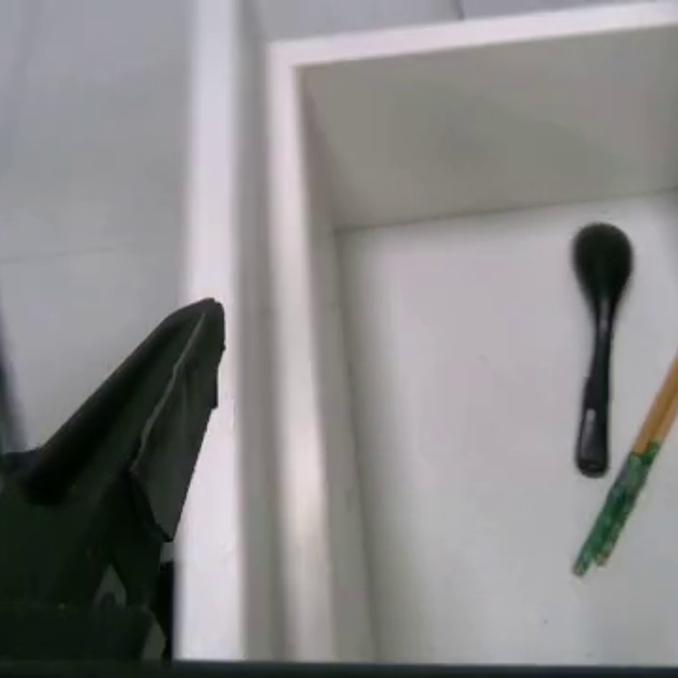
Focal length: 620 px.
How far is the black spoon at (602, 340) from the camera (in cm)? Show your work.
Real span: about 15.6 cm
Edge pixels: (602, 225), (602, 475)
Span in pixels = 475 - 225 = 250 px
Depth = focal length * real span / span in pixels = 620 * 15.6 / 250 = 38.7 cm
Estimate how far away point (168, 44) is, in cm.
61.5
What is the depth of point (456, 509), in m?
0.346
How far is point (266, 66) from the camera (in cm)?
29.1
